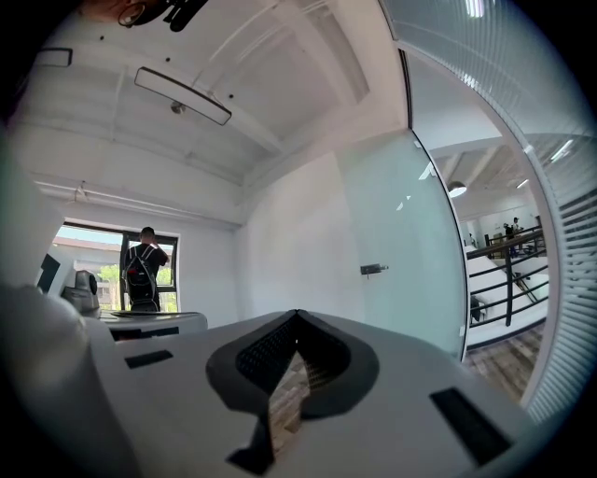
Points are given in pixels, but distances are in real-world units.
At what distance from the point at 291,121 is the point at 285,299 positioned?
2.82 meters

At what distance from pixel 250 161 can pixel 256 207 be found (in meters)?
1.14

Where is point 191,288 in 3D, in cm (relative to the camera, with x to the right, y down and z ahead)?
(-168.9, 73.6, 188.0)

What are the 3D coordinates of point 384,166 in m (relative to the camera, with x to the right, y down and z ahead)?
(0.848, -0.733, 1.148)

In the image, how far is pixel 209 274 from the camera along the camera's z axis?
2175 millimetres

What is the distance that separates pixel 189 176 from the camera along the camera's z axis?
2.06 meters

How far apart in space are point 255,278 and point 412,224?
2179 millimetres

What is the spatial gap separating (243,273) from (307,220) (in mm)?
1503

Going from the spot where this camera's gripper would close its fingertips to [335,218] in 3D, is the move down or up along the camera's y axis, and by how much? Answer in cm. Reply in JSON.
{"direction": "up", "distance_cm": 30.8}

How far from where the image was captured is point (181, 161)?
192.8cm

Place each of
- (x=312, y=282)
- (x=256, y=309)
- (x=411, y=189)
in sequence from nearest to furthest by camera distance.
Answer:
(x=411, y=189) → (x=312, y=282) → (x=256, y=309)

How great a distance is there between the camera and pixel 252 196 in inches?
98.05

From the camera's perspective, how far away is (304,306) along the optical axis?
162.2cm

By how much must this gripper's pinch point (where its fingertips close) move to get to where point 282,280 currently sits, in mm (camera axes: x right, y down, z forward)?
(-203, 472, 1760)

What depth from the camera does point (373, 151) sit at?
1213mm

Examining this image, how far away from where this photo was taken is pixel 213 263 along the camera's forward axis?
226.7 cm

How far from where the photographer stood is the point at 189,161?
2.03 metres

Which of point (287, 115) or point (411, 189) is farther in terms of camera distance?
point (287, 115)

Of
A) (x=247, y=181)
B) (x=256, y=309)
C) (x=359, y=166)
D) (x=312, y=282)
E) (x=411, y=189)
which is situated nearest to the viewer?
(x=411, y=189)

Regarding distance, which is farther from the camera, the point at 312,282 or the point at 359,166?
the point at 312,282

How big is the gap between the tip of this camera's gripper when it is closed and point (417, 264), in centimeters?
129.9

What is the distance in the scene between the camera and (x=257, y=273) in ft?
7.11

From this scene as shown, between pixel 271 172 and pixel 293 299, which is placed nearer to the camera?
pixel 293 299

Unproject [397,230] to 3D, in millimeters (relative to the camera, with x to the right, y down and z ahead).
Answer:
(860, -101, 1059)

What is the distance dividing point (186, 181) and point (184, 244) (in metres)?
1.11

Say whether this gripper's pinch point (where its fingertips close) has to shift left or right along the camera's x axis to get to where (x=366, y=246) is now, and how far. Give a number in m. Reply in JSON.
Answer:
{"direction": "right", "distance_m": 0.626}

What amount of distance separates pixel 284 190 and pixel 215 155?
1645 millimetres
